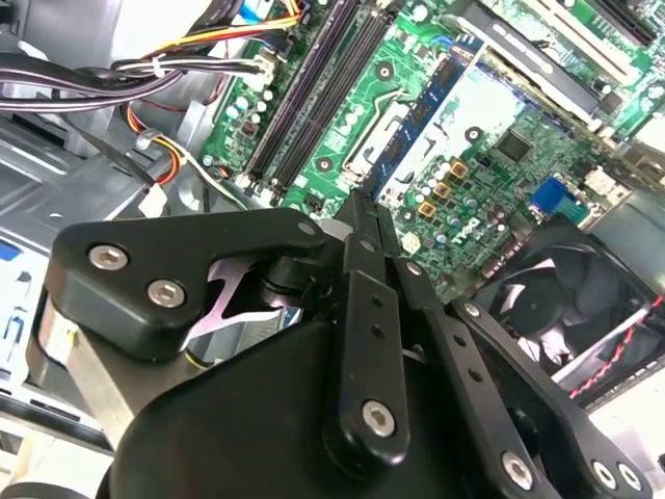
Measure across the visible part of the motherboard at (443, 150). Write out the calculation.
True size: about 26.6 cm
Edges: (204, 150), (633, 150)
Size in pixels = 633 - 204 = 429 px
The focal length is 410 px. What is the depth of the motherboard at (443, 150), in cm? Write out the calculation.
Depth = focal length * true size / size in pixels = 410 * 26.6 / 429 = 25.4 cm
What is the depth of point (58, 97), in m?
0.210
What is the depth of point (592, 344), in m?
0.191
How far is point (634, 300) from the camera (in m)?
0.183
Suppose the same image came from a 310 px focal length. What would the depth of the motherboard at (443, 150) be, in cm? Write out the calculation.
Depth = focal length * true size / size in pixels = 310 * 26.6 / 429 = 19.2 cm
